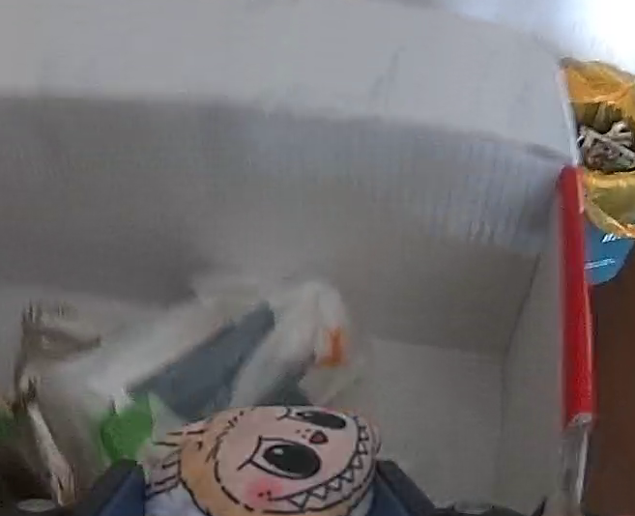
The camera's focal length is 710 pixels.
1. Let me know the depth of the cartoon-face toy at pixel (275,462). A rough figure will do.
13 centimetres or so.
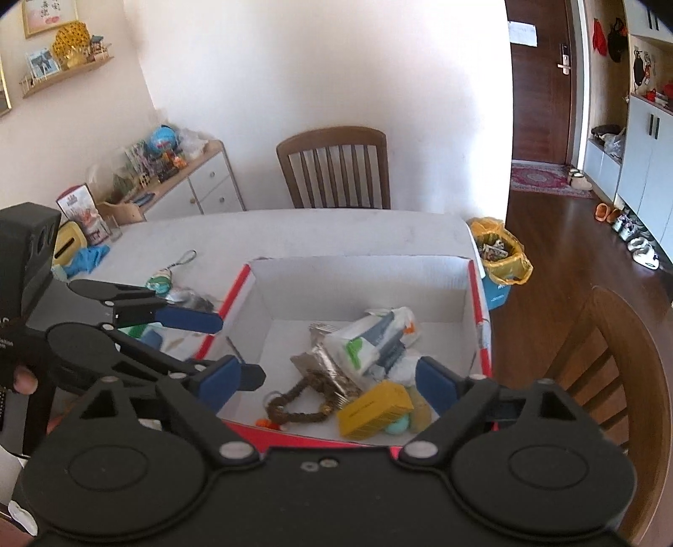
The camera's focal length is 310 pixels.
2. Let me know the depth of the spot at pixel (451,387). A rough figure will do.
10 centimetres or so.
